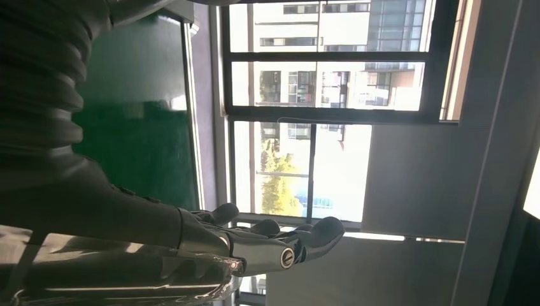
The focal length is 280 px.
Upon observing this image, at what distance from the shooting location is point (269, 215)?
3.405 meters
